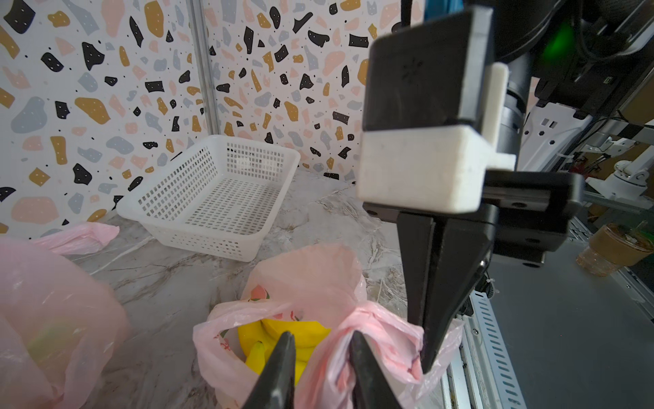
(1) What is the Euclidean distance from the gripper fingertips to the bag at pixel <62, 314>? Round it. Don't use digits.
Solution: Thirty-one centimetres
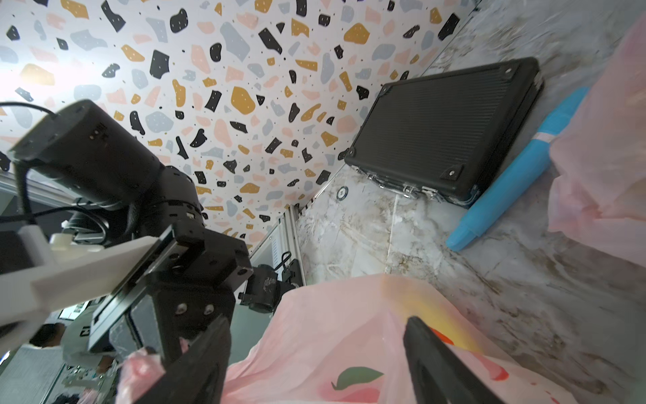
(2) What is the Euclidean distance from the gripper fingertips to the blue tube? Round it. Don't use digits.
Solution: Thirty-four centimetres
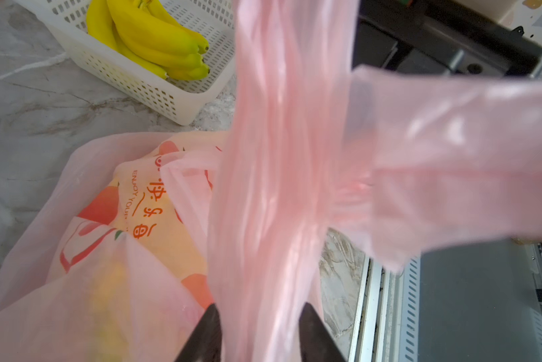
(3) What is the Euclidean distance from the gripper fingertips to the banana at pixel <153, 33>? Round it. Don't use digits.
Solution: Thirty-six centimetres
